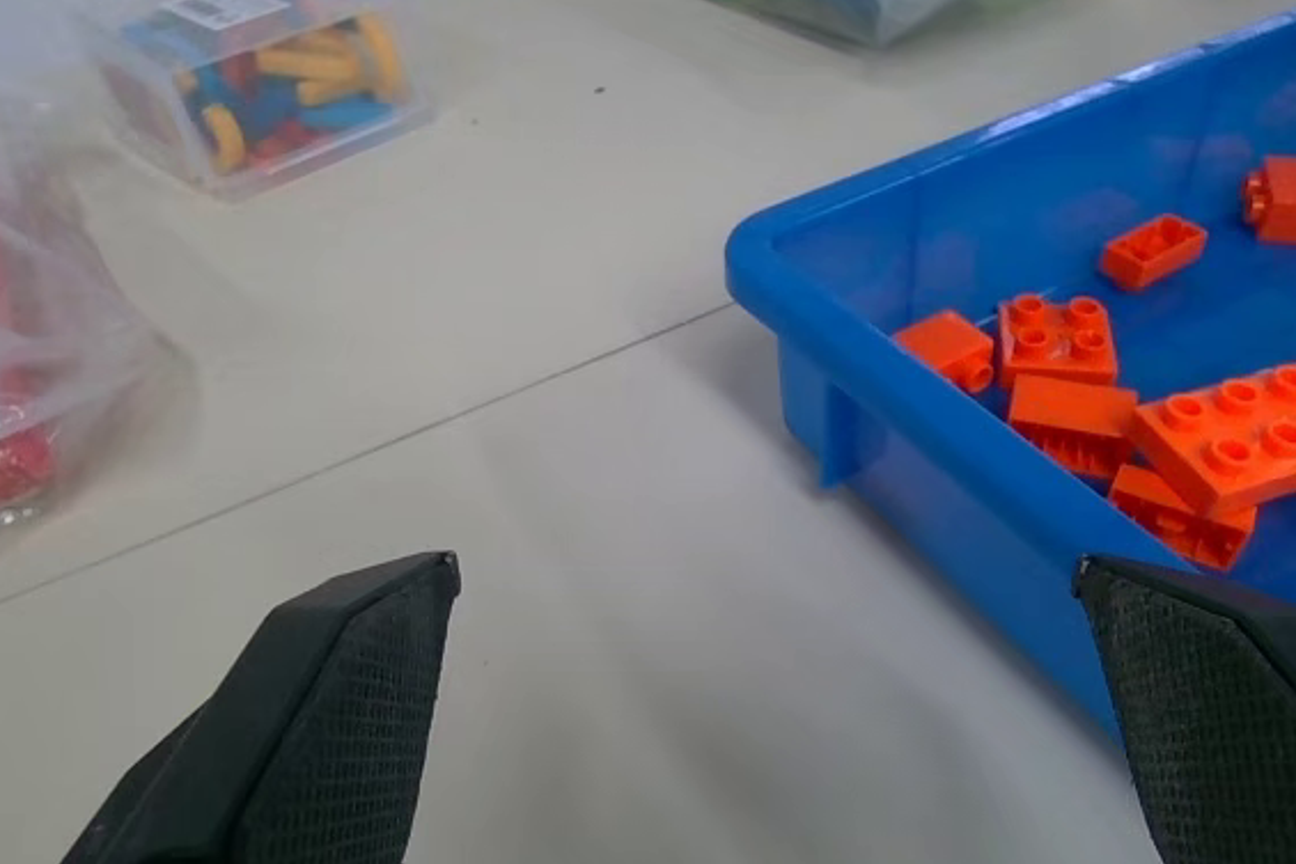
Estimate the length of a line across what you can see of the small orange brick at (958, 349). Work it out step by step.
Real size ≈ 2.4 cm
Endpoints: (920, 323), (992, 373)
Apparent size = √((992 − 920)² + (373 − 323)²) = 88 px
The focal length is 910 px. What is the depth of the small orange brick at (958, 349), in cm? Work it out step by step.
Distance from the camera = focal length × real size / apparent size = 910 × 2.4 / 88 = 24.8 cm
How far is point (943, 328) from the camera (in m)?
0.247
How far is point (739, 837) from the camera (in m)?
0.176
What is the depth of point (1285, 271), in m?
0.278
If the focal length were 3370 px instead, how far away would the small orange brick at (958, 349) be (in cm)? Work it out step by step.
Distance from the camera = focal length × real size / apparent size = 3370 × 2.4 / 88 = 91.9 cm
